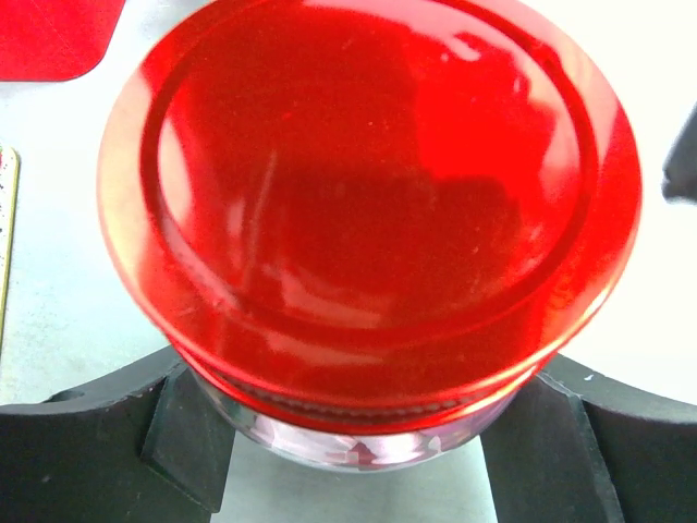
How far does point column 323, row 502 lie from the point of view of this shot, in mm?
approx. 149 millimetres
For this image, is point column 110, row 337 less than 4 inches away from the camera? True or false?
false
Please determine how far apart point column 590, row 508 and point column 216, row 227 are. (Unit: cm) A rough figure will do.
approx. 7 centimetres
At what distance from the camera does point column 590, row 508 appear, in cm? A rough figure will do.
approx. 7 centimetres
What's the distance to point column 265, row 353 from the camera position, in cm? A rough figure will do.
approx. 5 centimetres
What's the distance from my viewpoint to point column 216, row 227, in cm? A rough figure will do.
approx. 5 centimetres
